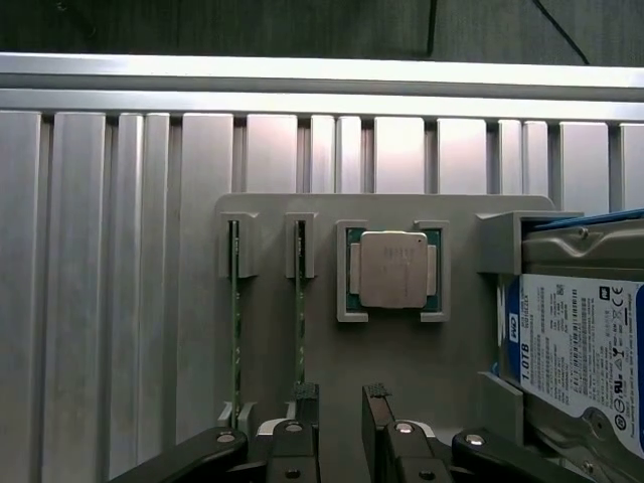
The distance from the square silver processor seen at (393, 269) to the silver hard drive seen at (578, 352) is 9.5 cm.
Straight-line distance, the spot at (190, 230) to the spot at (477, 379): 19.6 cm.
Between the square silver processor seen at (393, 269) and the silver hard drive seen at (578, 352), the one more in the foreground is the silver hard drive.
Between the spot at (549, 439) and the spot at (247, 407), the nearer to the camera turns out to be the spot at (549, 439).
